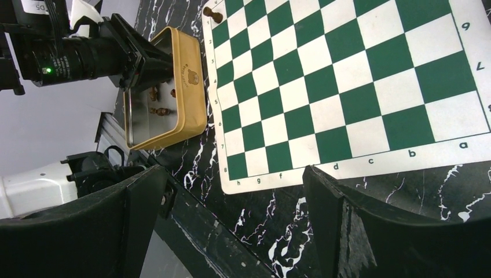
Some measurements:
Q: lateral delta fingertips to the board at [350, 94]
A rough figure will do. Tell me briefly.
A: Looks like 5in to the right.
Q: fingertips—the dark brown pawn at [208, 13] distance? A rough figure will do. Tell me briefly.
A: Distance is 13in.
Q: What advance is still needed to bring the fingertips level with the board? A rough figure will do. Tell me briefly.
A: 5in more.
